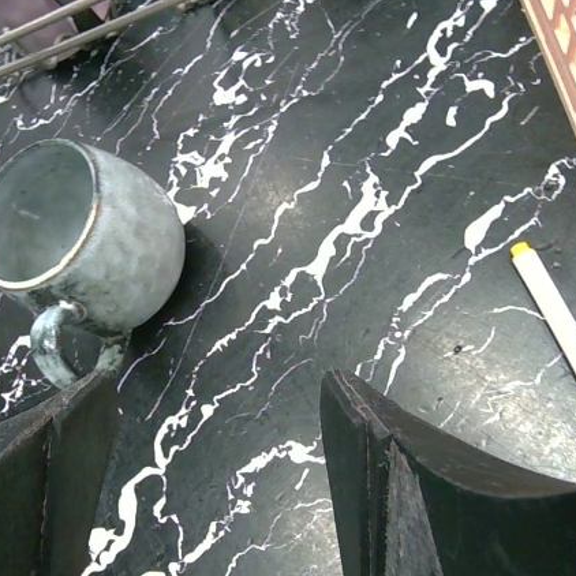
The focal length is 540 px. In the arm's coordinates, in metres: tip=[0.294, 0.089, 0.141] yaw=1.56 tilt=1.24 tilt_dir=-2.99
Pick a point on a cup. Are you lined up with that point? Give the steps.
Cup: at (66, 191)
Where the gripper would land if lowered straight down: (336, 429)
Error right in the image ≈ -0.123 m
Error up in the image ≈ 0.126 m
Image right, in the arm's axes = (cos(yaw), sin(yaw)) = (cos(1.56), sin(1.56)) = (0.011, 1.000)
Image up, in the arm's axes = (-sin(yaw), cos(yaw)) = (-1.000, 0.011)
Move = error right * image right + error up * image up = -0.123 * (0.011, 1.000) + 0.126 * (-1.000, 0.011) = (-0.127, -0.122) m
New position = tip + move = (0.294, 0.089) + (-0.127, -0.122) = (0.167, -0.033) m
Length of the move = sqrt((-0.127)^2 + (-0.122)^2) = 0.176 m
Lined up (within 0.02 m)? 0.176 >= 0.02, so no
